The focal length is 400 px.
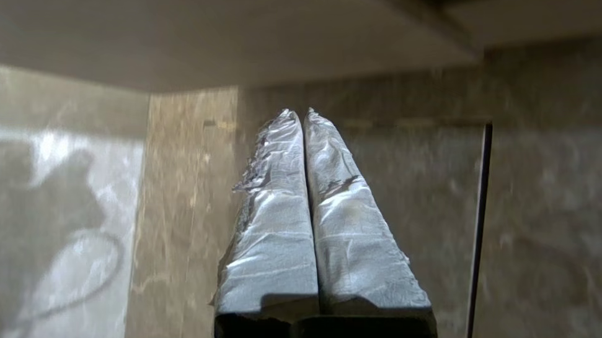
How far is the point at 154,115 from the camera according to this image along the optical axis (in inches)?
18.29

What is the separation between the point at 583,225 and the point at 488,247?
47 millimetres

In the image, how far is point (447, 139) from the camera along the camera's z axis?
0.827 feet

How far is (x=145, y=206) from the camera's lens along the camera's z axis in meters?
0.475

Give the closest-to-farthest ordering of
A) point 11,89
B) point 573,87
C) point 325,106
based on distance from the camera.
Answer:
point 573,87
point 325,106
point 11,89

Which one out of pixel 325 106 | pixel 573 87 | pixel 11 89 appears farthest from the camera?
pixel 11 89

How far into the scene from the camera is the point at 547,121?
21.7cm

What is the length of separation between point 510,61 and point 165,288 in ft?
1.279

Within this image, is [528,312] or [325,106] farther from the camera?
[325,106]

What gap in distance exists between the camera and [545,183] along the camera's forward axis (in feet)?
0.732

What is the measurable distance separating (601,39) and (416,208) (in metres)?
0.132

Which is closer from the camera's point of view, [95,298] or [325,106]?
[325,106]

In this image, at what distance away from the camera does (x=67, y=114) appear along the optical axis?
431 millimetres

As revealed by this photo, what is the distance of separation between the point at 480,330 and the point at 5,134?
1.497 feet

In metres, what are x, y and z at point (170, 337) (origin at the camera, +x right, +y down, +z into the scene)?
(-0.143, 0.183, 0.430)

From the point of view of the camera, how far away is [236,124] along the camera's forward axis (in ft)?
1.173

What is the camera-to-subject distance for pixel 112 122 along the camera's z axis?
467mm

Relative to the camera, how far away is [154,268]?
0.455 metres

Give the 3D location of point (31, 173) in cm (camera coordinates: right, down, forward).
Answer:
(-29.3, 0.6, 40.8)

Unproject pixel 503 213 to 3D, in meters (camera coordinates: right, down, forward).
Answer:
(0.113, 0.025, 0.237)

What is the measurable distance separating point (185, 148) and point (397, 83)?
237 millimetres

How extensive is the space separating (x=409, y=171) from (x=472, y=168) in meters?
0.039

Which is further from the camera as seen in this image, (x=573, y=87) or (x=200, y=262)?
(x=200, y=262)
